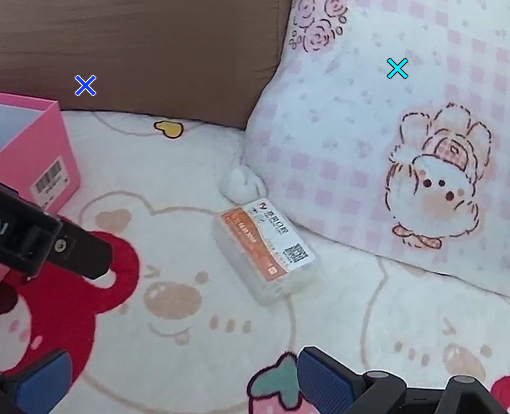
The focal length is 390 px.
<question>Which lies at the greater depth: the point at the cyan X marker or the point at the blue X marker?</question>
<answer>point at the blue X marker</answer>
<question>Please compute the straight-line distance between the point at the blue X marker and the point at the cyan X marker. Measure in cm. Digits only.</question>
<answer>31.7</answer>
